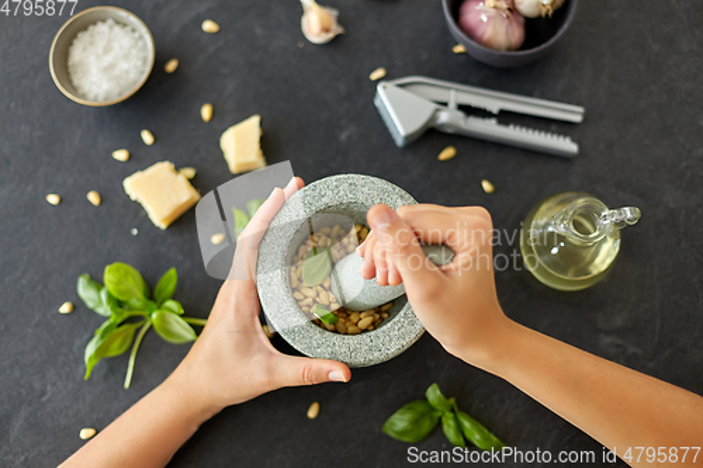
[request] Figure out whether the parmesan cheese chunk at column 162, row 193 or the stone mortar at column 281, row 260 is nearer the camera.
[reply] stone mortar
[request] How far are the stone mortar at column 281, row 260 and the green basil sprig at column 130, row 309 from each other in metres? Just the number.
[reply] 0.182
[request] Does a 0.098 m opening suffice to grasp the parmesan cheese chunk at column 162, row 193 across its width?
[reply] Yes
[request] How far is the metal garlic press at column 447, row 118 from where the picture was taken in metres? Just the number.
[reply] 0.507
